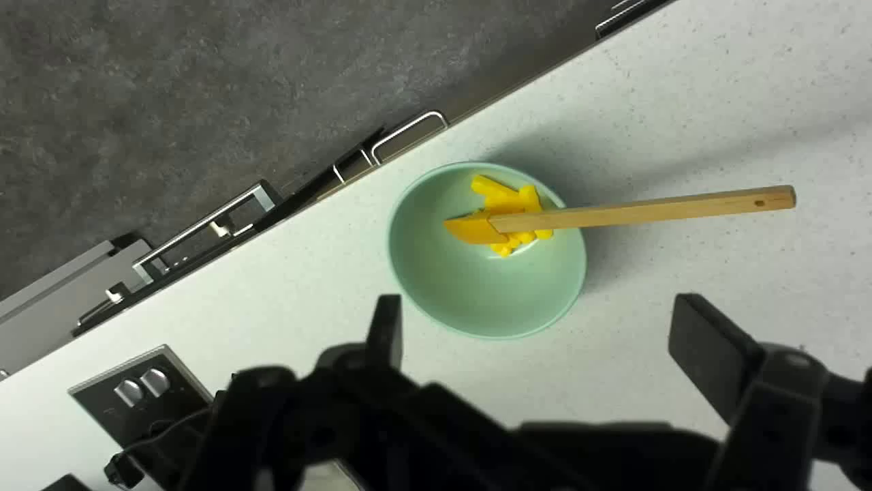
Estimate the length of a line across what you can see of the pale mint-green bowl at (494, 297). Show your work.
Actual span ≈ 16.2 cm
Edges: (390, 218), (582, 282)
Span in pixels = √((582 - 390)² + (282 - 218)²) = 202 px
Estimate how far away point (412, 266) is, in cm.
44.4
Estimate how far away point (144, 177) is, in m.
1.629
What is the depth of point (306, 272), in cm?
55.4
